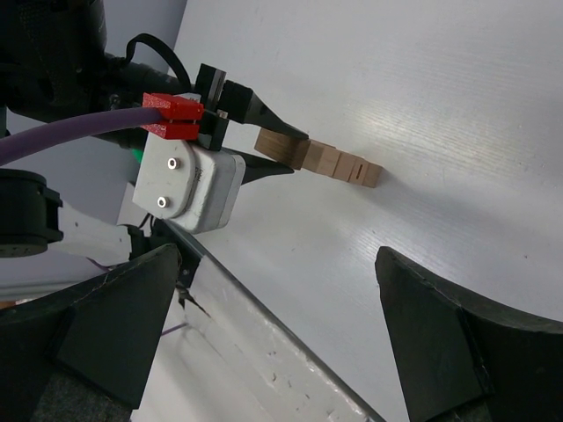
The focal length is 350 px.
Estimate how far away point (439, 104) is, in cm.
39.4
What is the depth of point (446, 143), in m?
0.39
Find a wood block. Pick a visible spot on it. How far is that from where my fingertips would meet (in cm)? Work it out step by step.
Where the fingertips would meet: pixel (276, 252), depth ≈ 14.9 cm
Wood block: pixel (286, 149), depth ≈ 30.7 cm
Ahead = object depth − fingertip depth = 30.7 − 14.9 = 15.8 cm
Right of the fingertips ≈ 0.3 cm
Down from the fingertips ≈ -7.1 cm
Total distance = √(ahead² + right² + down²) = √(15.8² + 0.3² + (-7.1)²) = 17.3 cm
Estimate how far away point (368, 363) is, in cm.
43.2
